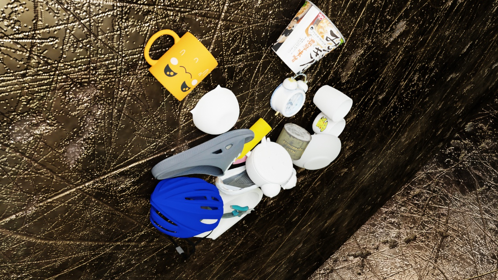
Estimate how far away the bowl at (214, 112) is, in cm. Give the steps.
Edge pixels: (234, 94), (199, 129)
True size ~ 11.3 cm
Size in pixels = sqrt((234 - 199)**2 + (129 - 94)**2) = 49 px
Focal length ~ 360 px
Depth = focal length * true size / size in pixels = 360 * 11.3 / 49 = 83.0 cm
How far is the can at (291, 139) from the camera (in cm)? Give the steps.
Edge pixels: (308, 131), (291, 159)
True size ~ 9.5 cm
Size in pixels = sqrt((308 - 291)**2 + (159 - 131)**2) = 33 px
Depth = focal length * true size / size in pixels = 360 * 9.5 / 33 = 103.6 cm
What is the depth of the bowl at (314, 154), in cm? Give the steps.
Edge pixels: (332, 135), (307, 169)
True size ~ 13.7 cm
Size in pixels = sqrt((332 - 307)**2 + (169 - 135)**2) = 42 px
Depth = focal length * true size / size in pixels = 360 * 13.7 / 42 = 117.4 cm
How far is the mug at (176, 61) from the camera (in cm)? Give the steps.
Edge pixels: (152, 35), (199, 82)
True size ~ 11.8 cm
Size in pixels = sqrt((199 - 152)**2 + (82 - 35)**2) = 66 px
Depth = focal length * true size / size in pixels = 360 * 11.8 / 66 = 64.4 cm
